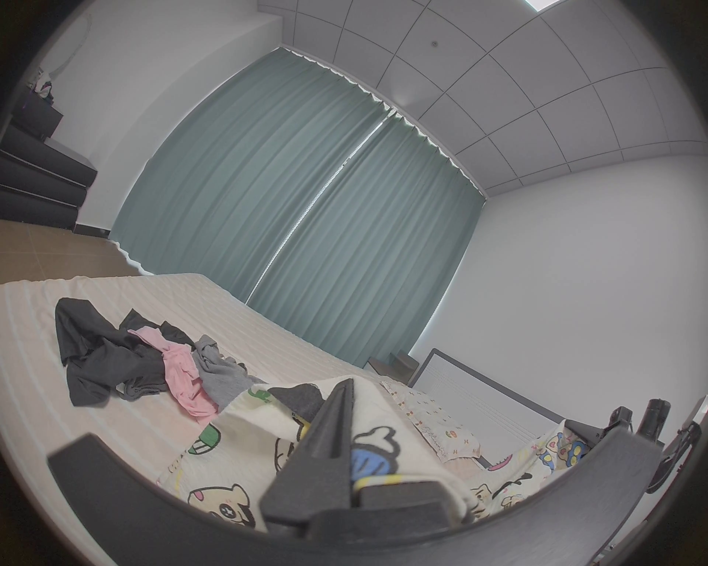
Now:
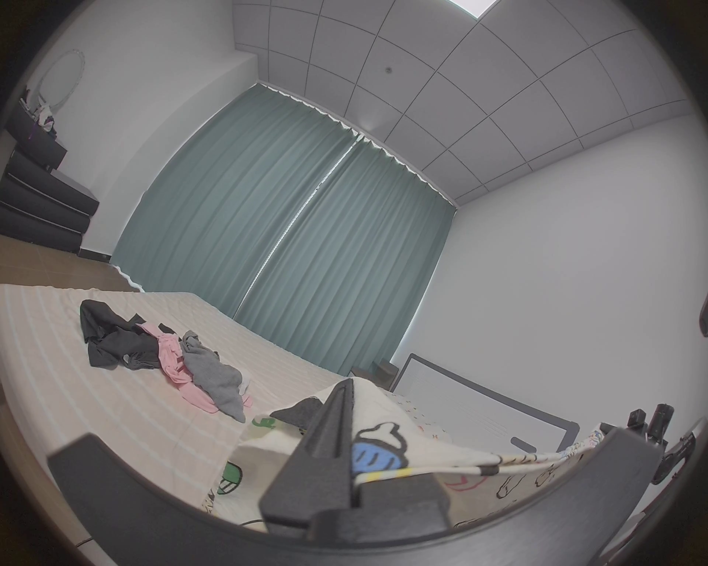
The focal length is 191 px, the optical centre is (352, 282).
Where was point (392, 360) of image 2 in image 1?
[410, 353]
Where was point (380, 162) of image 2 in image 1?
[412, 141]
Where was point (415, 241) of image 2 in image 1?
[444, 230]
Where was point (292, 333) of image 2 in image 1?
[311, 320]
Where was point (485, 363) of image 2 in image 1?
[516, 368]
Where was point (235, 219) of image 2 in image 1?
[251, 191]
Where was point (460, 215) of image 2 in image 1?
[490, 207]
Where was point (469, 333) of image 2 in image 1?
[500, 334]
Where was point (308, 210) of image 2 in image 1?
[333, 186]
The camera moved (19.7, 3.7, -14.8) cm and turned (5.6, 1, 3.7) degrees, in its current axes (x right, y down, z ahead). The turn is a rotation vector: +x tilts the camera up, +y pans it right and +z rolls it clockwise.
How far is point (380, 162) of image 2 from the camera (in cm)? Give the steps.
In image 1: (412, 141)
Lens distortion: too large to triangulate
Estimated depth ≈ 207.8 cm
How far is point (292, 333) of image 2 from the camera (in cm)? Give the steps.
In image 1: (311, 320)
Lens distortion: small
Corrected for the turn = (311, 320) rotated by (-5.6, -1, -3.7) degrees = (310, 343)
Shift in x = 310 - 292 = 18 px
Pixels from centre = 310 - 352 = -42 px
Depth = (focal length * move right - pixels from centre * move ahead) / shift = (191 * 19.7 - (-42) * (-14.8)) / 18 = (3762.7 - 621.6) / 18 = 3141.1 / 18 = 174.5 cm
